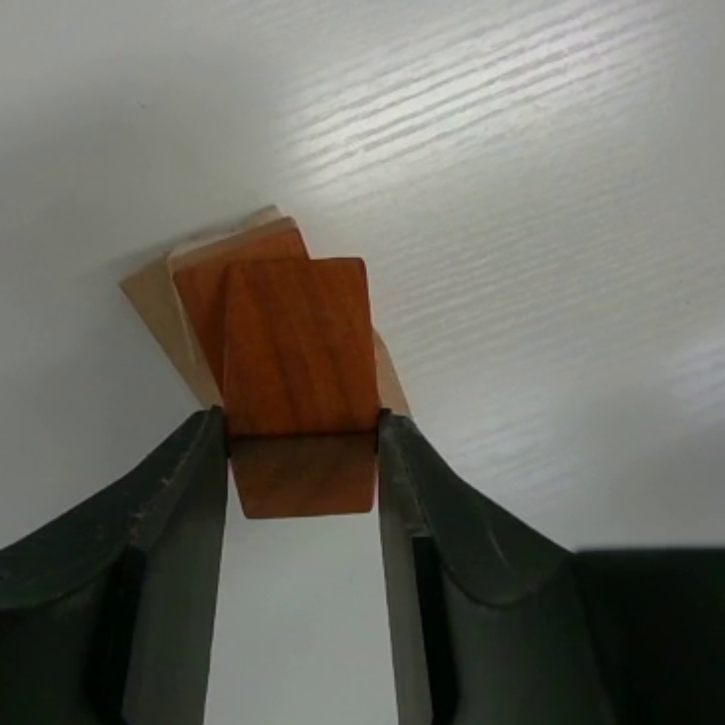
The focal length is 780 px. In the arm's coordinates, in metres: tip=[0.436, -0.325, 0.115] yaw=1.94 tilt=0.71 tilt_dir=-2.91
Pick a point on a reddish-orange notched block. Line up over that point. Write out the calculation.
Reddish-orange notched block: pixel (300, 371)
Going straight down, the gripper lands at: (301, 428)
Error right in the image: about 0.000 m
Error up in the image: about 0.011 m
Image right, in the arm's axes = (cos(yaw), sin(yaw)) = (cos(1.94), sin(1.94)) = (-0.361, 0.933)
Image up, in the arm's axes = (-sin(yaw), cos(yaw)) = (-0.933, -0.361)
Move = error right * image right + error up * image up = 0.000 * (-0.361, 0.933) + 0.011 * (-0.933, -0.361) = (-0.010, -0.004) m
Goal = tip + move = (0.436, -0.325) + (-0.010, -0.004) = (0.426, -0.329) m
Length of the move = sqrt((-0.010)^2 + (-0.004)^2) = 0.011 m
Lined up before the move (within 0.02 m)? 0.011 < 0.02, so yes
